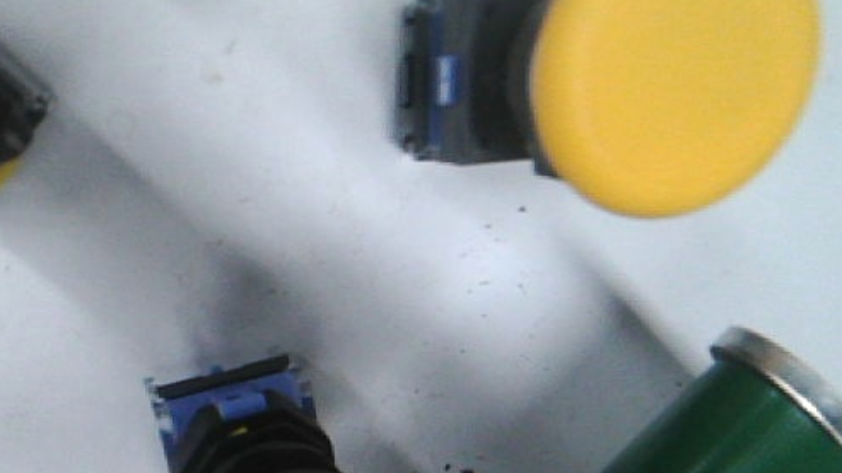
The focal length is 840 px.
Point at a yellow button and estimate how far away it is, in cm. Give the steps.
Position in the image: (670, 89)
Edge pixels: (532, 101), (805, 101)
Apparent size = 805 − 532 = 273 px
Physical size ≈ 3.7 cm
Distance = focal length × physical size / apparent size = 840 × 3.7 / 273 = 11.4 cm
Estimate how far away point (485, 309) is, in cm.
19.5
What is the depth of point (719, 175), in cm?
11.3
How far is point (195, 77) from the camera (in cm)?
16.8
